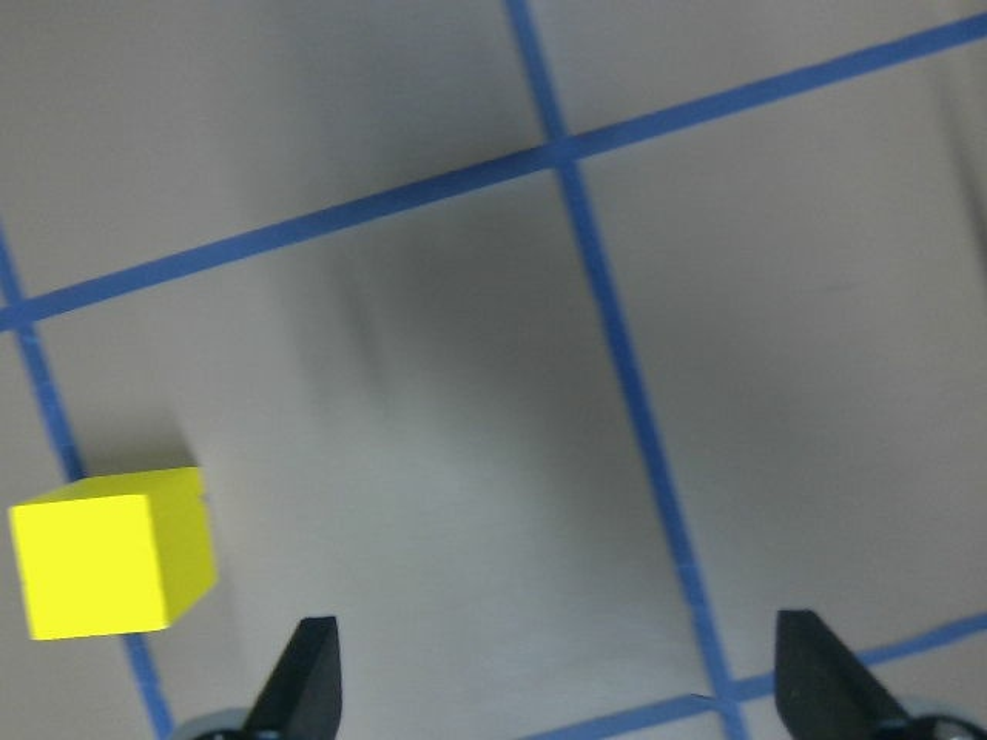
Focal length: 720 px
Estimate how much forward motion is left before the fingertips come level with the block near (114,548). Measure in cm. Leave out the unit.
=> 9.3
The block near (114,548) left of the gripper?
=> Yep.
